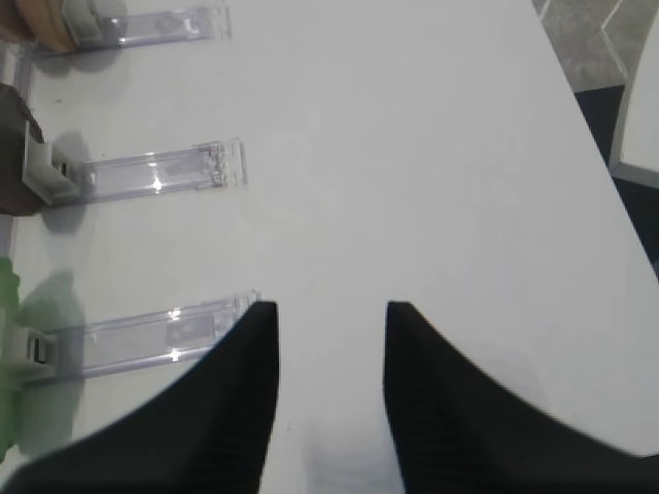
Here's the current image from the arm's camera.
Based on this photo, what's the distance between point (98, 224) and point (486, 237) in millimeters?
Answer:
Roughly 276 millimeters in a straight line.
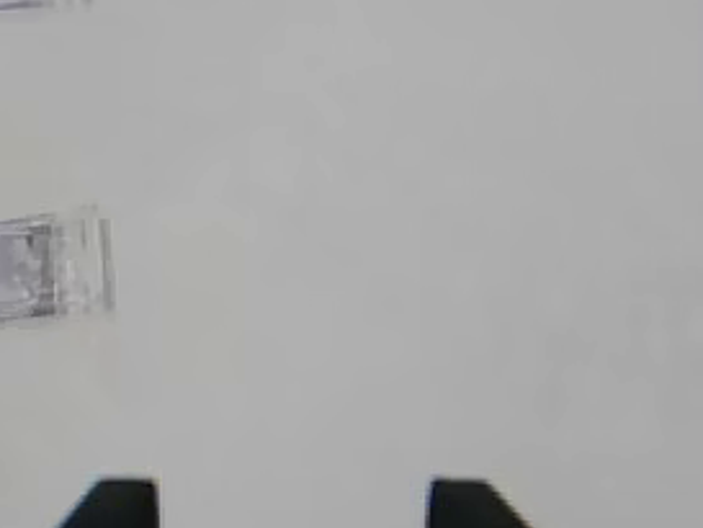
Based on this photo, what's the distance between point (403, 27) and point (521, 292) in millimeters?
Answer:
Roughly 130 millimeters in a straight line.
